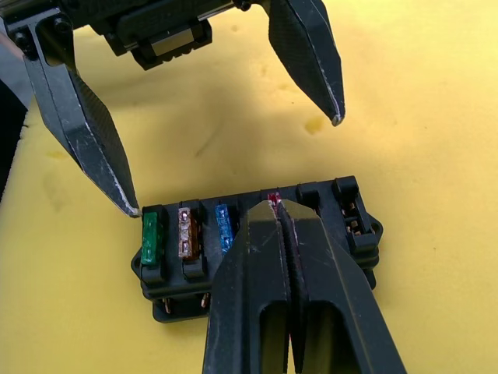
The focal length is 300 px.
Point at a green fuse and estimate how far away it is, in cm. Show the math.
Pixel: (152, 227)
Edge pixels: (150, 264), (153, 212)
Span in the image = sqrt((153 - 150)**2 + (264 - 212)**2) = 52 px
Actual span ~ 2.1 cm
Distance from the camera = focal length * actual span / span in the image = 300 * 2.1 / 52 = 12.1 cm
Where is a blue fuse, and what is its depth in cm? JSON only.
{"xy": [222, 209], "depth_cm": 12.2}
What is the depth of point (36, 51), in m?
0.10
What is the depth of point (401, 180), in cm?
15.4
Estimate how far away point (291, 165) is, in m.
0.17
